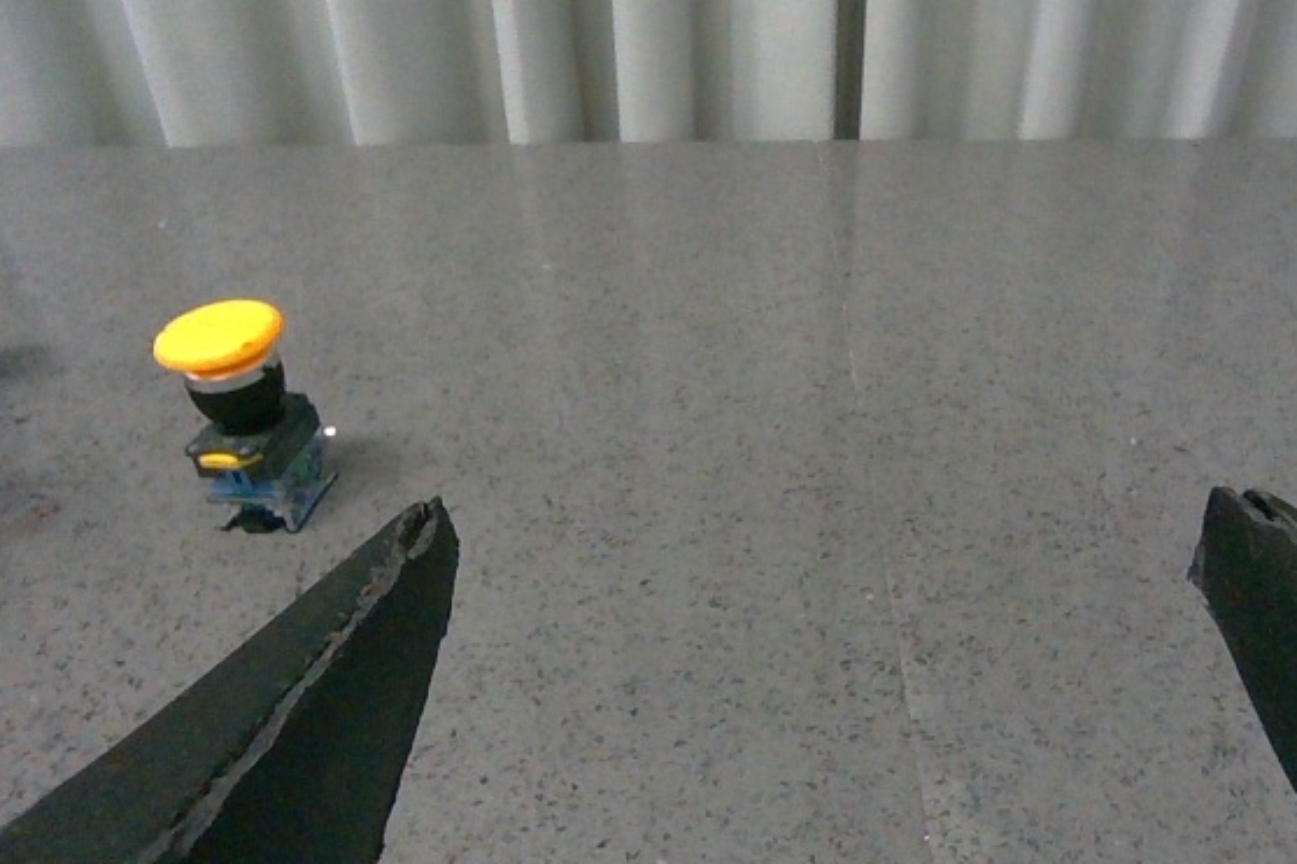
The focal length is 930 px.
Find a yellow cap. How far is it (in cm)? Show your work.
Location: (220, 338)
Edges: (157, 338), (275, 338)
Size in pixels = 275 - 157 = 118 px
True size ~ 3.7 cm
Distance = focal length * true size / size in pixels = 930 * 3.7 / 118 = 29.2 cm
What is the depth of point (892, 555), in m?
0.322
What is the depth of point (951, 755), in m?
0.255
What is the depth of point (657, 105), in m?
0.696
